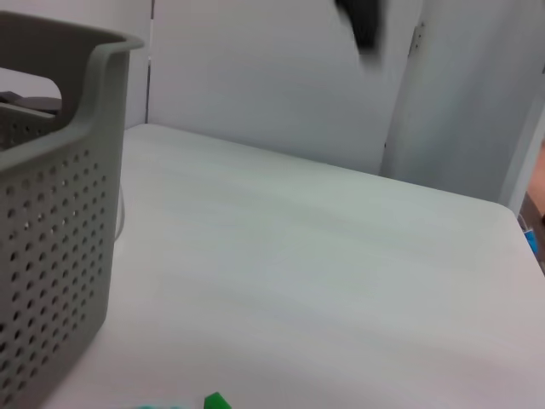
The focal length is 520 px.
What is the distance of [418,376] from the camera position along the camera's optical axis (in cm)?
36.9

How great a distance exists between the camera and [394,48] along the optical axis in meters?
0.77

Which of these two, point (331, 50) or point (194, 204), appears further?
point (331, 50)

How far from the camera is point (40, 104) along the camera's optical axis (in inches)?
16.07

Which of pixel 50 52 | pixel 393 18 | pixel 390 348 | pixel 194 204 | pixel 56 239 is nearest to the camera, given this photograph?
pixel 56 239

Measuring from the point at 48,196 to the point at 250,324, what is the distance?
0.659ft

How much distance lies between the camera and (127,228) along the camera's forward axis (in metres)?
0.51

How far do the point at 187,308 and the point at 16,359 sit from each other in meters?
0.17

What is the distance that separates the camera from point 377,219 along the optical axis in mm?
635

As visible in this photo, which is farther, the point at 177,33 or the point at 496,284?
the point at 177,33

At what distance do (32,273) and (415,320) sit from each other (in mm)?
310

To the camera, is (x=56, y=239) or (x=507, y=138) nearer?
(x=56, y=239)

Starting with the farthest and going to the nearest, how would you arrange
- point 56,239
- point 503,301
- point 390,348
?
point 503,301, point 390,348, point 56,239

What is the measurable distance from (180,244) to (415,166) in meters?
0.49

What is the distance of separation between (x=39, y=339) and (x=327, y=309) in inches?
9.24

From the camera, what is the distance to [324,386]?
34.3 cm

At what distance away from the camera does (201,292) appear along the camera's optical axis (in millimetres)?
424

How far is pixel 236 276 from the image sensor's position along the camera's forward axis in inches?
17.95

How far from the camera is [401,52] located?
0.77m

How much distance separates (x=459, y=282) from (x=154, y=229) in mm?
305

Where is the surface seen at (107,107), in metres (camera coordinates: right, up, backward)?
(-0.084, 0.053, -0.276)

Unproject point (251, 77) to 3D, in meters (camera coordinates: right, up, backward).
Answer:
(-0.024, 0.206, -0.816)

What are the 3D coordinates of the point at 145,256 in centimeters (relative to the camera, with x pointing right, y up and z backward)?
(-10.8, -4.3, -46.3)
